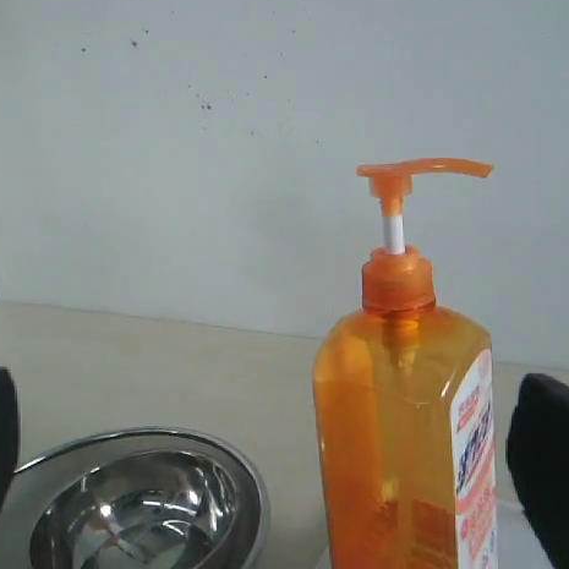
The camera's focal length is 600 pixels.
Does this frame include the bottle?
Yes.
